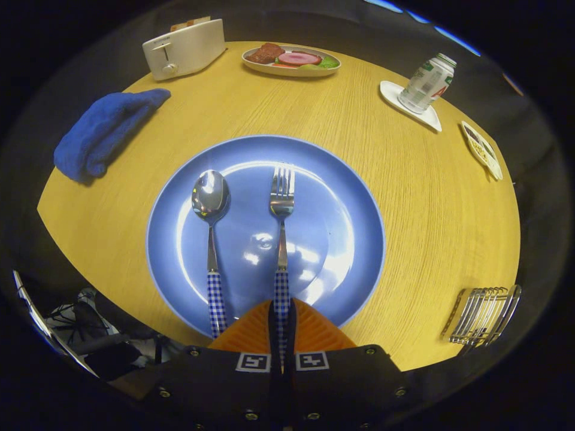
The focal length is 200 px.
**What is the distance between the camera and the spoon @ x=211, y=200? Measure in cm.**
16.1 centimeters

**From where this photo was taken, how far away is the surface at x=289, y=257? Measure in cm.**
16.8 centimeters

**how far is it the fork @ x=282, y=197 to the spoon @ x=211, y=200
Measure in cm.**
6.4 centimeters

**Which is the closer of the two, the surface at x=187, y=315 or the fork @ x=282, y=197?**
the surface at x=187, y=315

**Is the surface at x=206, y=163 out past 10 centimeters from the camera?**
yes

